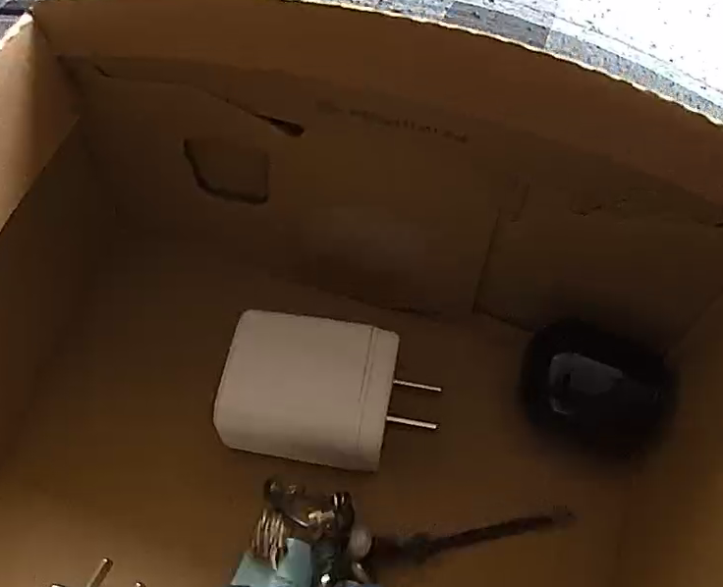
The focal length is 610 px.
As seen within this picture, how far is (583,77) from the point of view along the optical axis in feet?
0.407

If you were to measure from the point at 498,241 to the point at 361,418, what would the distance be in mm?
65

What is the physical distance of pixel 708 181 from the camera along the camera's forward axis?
0.129 m

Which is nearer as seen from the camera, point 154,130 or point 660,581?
point 660,581

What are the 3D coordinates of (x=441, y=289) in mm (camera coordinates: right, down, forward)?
(26, -2, 200)

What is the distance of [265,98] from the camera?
0.159m

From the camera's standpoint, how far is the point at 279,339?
179 mm

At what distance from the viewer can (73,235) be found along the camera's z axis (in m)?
0.192

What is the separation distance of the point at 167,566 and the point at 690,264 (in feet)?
0.582

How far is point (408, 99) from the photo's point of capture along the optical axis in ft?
0.479

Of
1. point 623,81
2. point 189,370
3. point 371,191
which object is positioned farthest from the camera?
point 189,370

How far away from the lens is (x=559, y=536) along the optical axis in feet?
0.569

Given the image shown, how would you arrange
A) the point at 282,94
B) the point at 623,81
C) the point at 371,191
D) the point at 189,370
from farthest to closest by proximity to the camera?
the point at 189,370 → the point at 371,191 → the point at 282,94 → the point at 623,81

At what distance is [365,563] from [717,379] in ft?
0.382

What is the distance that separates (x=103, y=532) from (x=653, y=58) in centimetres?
36.9

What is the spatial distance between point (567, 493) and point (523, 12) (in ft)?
0.897

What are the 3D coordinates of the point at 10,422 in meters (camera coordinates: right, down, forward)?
(-0.120, 0.039, 0.179)

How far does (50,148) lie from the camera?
6.38 inches

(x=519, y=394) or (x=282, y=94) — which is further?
(x=519, y=394)

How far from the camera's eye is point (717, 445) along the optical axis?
13.4 cm

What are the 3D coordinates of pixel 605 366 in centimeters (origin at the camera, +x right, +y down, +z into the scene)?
(7.5, 1.9, 17.4)

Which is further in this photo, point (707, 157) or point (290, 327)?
point (290, 327)

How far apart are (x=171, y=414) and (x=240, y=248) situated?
63mm
